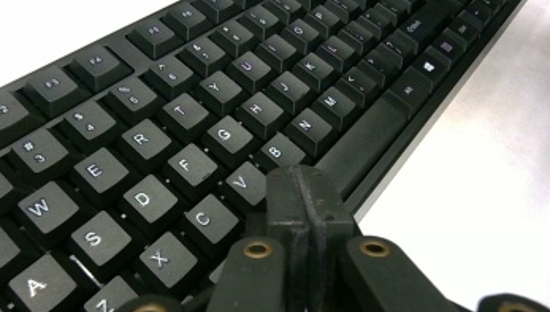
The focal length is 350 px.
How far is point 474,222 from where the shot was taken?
156mm

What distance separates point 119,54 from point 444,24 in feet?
0.590

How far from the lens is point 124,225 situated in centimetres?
10.8

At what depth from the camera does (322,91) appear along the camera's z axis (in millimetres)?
159

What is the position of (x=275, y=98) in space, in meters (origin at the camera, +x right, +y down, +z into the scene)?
(0.000, -0.024, 0.149)

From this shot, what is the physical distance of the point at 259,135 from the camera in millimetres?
138

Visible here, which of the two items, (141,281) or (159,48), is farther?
(159,48)

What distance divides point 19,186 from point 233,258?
0.084 meters

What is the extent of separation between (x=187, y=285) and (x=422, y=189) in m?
0.114

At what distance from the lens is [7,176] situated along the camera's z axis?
0.107 metres

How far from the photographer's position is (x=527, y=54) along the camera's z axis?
236 mm

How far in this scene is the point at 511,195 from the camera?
6.65 inches

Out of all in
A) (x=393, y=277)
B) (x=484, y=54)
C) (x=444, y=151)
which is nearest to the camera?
(x=393, y=277)

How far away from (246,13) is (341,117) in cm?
7.1

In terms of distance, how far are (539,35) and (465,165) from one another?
5.98 inches

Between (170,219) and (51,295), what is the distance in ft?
0.127

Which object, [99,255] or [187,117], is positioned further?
[187,117]

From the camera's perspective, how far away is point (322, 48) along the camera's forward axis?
16.8 centimetres

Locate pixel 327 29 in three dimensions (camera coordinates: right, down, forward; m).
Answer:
(0.026, -0.064, 0.177)

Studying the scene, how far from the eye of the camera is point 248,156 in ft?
0.435

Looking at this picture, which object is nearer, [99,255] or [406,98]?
[99,255]

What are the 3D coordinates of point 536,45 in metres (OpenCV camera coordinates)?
(0.181, -0.077, 0.245)

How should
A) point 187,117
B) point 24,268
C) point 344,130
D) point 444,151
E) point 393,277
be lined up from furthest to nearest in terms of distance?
point 444,151
point 344,130
point 187,117
point 24,268
point 393,277
